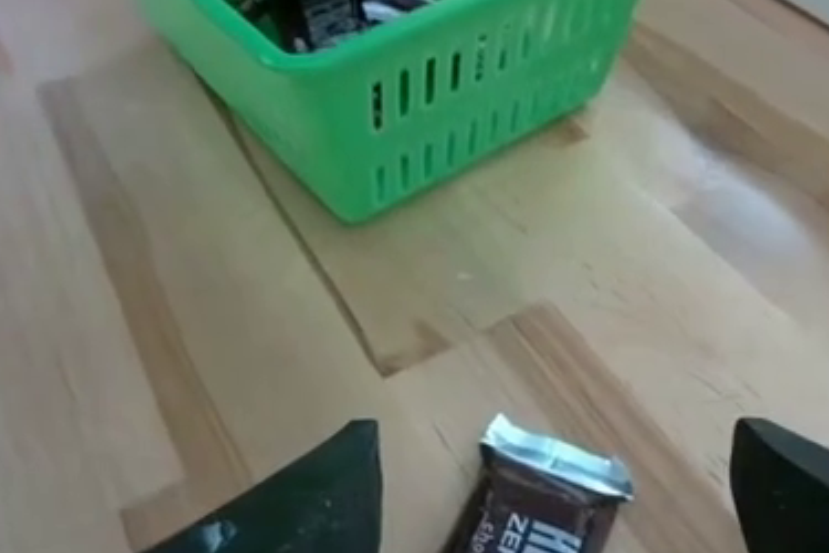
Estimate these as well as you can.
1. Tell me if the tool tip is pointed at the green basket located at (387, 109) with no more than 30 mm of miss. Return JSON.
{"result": false}
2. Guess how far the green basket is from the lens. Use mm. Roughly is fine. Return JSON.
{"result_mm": 154}
